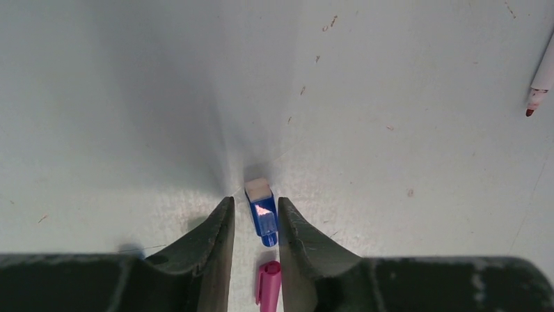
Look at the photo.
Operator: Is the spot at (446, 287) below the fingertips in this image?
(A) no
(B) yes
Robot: (B) yes
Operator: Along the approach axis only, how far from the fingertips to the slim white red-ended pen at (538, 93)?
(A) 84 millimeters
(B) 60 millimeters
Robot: (B) 60 millimeters
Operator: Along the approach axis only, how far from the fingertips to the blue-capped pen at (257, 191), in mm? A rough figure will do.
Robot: 6 millimeters
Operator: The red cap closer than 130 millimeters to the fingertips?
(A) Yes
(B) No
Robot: (A) Yes
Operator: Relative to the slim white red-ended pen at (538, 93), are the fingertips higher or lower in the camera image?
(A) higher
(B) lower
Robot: (B) lower
